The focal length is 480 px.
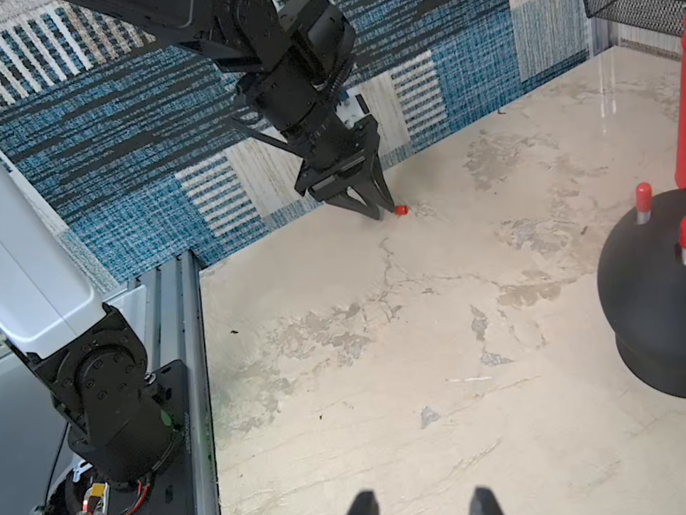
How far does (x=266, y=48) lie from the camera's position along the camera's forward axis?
16.61 inches

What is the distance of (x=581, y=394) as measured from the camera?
0.34 m

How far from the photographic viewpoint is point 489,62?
719mm

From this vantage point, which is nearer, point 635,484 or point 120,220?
point 635,484

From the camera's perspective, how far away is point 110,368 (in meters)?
0.40

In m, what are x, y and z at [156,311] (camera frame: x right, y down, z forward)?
(-0.226, 0.062, 0.654)

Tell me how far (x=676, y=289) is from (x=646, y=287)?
1.8cm

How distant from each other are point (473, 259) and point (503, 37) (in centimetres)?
40.2

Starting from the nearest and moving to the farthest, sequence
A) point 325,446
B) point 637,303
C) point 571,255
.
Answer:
point 637,303
point 325,446
point 571,255

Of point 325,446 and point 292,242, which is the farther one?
point 292,242

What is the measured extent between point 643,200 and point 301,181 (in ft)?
1.18

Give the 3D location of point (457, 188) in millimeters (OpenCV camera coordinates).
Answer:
(148, -83, 591)

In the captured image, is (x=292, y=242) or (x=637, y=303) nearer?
(x=637, y=303)

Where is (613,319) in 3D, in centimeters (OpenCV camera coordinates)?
(18.8, 4.0, 30.5)

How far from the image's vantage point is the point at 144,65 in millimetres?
615

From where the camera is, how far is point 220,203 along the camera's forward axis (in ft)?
2.36

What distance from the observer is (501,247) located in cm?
48.3

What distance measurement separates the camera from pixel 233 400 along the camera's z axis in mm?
490

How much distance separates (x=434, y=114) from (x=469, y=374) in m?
0.46

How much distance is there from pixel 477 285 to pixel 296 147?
8.96 inches

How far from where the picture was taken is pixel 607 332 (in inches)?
14.41

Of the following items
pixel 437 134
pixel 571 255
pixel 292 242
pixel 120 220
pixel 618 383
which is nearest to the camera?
pixel 618 383

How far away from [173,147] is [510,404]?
1.705 feet
